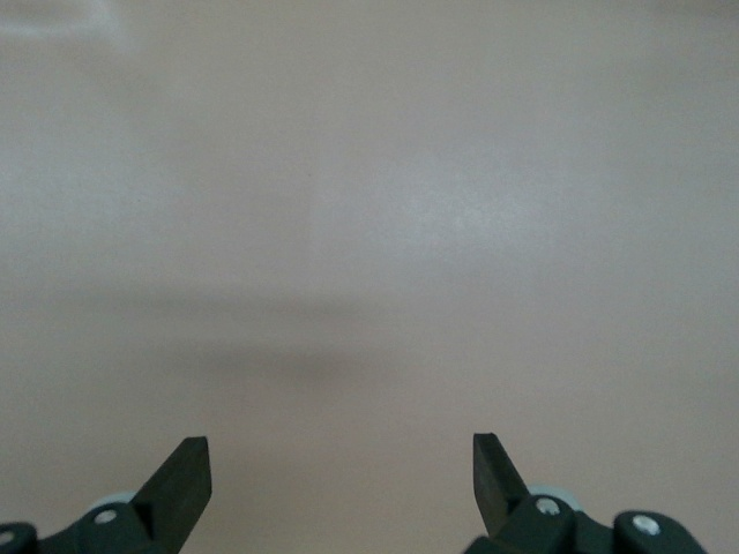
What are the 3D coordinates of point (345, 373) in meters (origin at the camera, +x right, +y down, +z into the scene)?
(-0.037, 0.132, 0.626)

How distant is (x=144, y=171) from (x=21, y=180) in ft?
0.595

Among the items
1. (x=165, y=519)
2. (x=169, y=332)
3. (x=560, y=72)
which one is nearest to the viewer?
(x=165, y=519)

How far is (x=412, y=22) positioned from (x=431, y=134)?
150 mm

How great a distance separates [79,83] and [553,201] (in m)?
0.674

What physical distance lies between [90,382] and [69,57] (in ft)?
1.508

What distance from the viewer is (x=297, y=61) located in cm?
60.2

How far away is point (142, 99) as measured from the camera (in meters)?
0.614

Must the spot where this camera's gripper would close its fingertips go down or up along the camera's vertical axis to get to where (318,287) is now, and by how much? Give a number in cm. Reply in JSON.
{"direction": "up", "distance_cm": 4.7}

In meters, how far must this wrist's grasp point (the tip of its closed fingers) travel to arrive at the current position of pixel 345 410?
0.482

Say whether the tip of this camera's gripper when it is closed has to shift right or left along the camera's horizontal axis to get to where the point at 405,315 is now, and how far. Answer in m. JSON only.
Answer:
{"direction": "right", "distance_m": 0.057}

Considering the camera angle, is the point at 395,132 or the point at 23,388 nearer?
the point at 395,132

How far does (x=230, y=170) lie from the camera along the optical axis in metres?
0.615

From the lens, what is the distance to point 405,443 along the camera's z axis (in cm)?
62.8

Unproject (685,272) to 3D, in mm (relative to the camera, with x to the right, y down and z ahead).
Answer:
(422, -8, 597)

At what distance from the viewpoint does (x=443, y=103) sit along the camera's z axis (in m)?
0.597

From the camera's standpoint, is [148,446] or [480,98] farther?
[148,446]

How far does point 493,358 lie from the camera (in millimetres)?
616

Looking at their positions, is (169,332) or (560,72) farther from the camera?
(169,332)

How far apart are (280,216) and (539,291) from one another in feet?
1.213

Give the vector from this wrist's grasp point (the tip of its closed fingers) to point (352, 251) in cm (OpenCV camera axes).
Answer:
(-1.6, -9.8, 45.1)

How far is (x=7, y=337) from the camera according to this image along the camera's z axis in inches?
25.31

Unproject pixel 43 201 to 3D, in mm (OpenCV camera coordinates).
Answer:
(-468, -110, 629)

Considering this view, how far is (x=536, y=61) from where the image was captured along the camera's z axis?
588mm

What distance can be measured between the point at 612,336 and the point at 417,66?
45.1 cm

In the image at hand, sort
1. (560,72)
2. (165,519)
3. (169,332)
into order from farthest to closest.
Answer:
(169,332) > (560,72) > (165,519)

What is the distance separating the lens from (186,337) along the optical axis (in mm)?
632
